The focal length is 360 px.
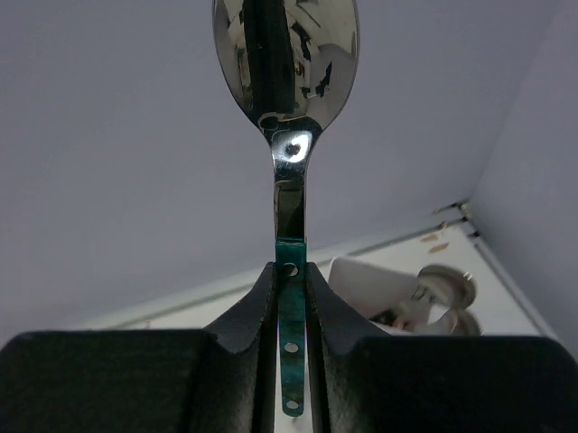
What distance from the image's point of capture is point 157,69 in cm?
26.3

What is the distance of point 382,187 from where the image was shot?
45.7 centimetres

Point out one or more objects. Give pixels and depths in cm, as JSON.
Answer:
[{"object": "green-handled spoon", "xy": [287, 62], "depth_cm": 10.7}, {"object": "white bin", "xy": [384, 287], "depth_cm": 33.1}]

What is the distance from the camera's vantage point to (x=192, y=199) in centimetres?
37.3

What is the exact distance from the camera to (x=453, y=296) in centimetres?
26.2

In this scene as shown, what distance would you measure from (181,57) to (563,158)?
39.0 cm

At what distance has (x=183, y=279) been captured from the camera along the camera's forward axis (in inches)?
18.60

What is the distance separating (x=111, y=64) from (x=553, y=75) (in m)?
0.411

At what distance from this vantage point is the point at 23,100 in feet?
0.820

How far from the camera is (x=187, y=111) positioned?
0.969ft

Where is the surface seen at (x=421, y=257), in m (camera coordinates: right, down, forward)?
(0.168, 0.048, 0.477)

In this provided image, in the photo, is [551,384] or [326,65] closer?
[551,384]

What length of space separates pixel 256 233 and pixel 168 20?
0.259 meters

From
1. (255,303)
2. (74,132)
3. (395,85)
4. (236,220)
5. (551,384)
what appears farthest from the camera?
(236,220)

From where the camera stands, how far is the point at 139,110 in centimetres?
28.2

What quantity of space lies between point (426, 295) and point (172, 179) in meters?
0.255

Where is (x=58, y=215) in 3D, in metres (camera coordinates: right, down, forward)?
(-0.226, -0.007, 0.333)
